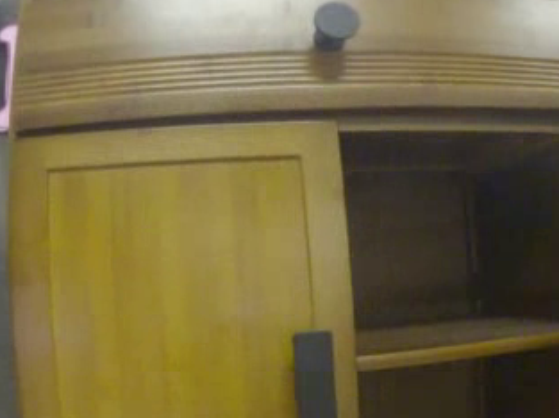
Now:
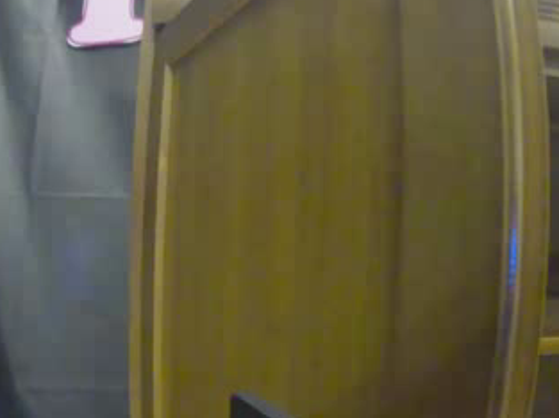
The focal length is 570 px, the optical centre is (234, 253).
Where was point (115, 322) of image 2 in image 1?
hidden
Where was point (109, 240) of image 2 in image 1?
hidden
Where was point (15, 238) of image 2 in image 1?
out of view
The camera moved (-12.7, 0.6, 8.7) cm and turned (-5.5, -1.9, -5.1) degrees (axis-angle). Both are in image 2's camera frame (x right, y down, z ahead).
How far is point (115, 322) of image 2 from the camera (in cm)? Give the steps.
In image 1: hidden, so can't triangulate
Depth: about 94.9 cm
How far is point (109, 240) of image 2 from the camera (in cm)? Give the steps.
In image 1: hidden, so can't triangulate
Depth: about 95.6 cm
